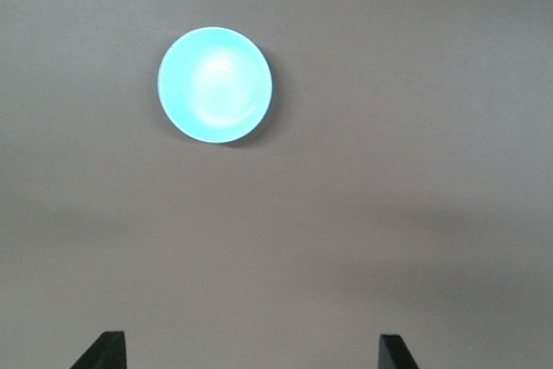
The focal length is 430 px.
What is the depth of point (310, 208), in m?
0.519
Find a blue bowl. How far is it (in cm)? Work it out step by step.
Location: (215, 85)
Edge pixels: (157, 85), (272, 85)
Size in pixels = 272 - 157 = 115 px
Physical size ≈ 12.5 cm
Depth = focal length * physical size / size in pixels = 430 * 12.5 / 115 = 46.7 cm
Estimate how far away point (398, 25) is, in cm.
47.6
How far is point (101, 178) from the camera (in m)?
0.519
